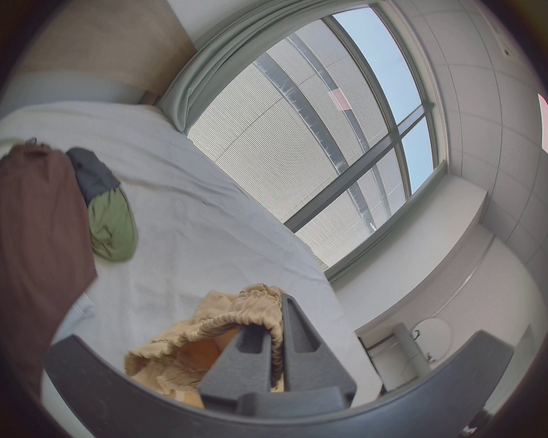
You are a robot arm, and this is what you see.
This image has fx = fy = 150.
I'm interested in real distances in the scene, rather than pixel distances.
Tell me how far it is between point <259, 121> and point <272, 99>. 20.4 cm.
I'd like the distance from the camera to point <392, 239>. 168.4 cm.
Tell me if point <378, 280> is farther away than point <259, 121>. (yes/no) Yes.
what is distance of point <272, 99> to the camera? 93.9 cm.
